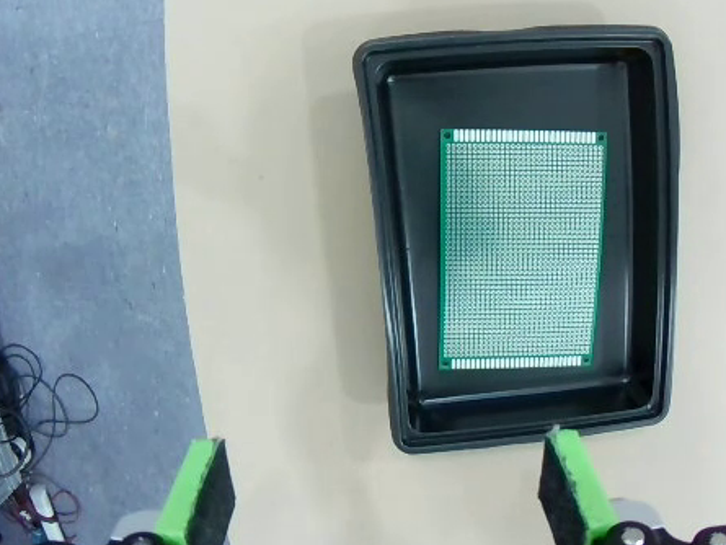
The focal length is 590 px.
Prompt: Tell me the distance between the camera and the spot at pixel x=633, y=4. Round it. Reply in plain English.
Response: The spot at pixel x=633, y=4 has a depth from the camera of 24 cm.

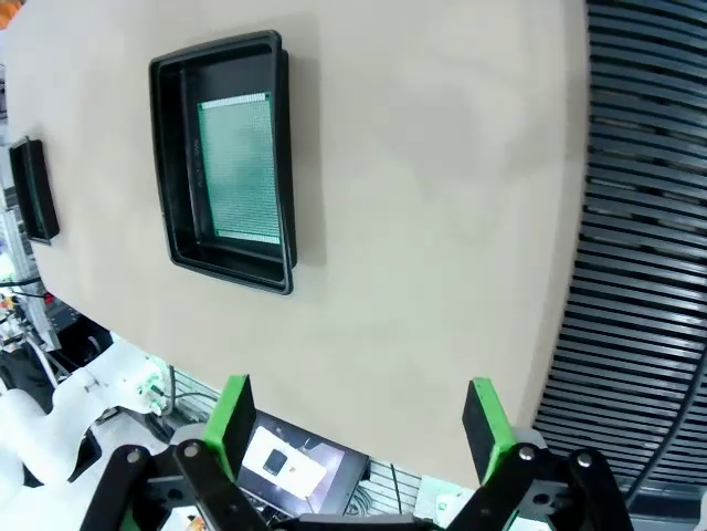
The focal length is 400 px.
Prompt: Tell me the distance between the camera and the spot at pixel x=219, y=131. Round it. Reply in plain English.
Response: The spot at pixel x=219, y=131 has a depth from the camera of 30 cm.

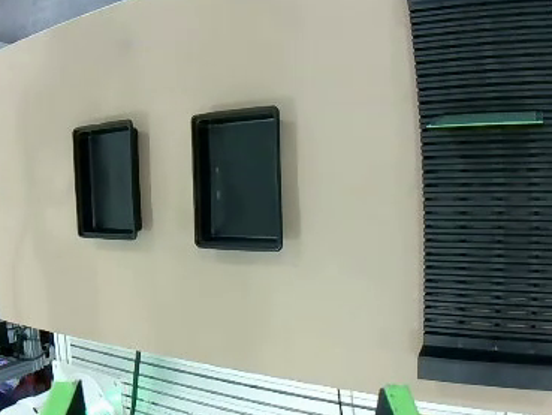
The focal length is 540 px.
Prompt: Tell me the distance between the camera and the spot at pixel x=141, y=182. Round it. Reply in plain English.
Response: The spot at pixel x=141, y=182 has a depth from the camera of 84 cm.

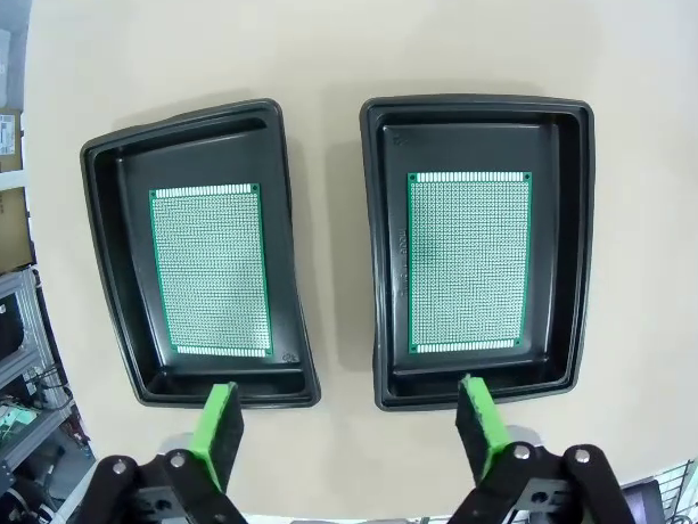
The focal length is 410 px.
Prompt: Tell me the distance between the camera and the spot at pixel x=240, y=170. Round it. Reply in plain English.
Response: The spot at pixel x=240, y=170 has a depth from the camera of 25 cm.

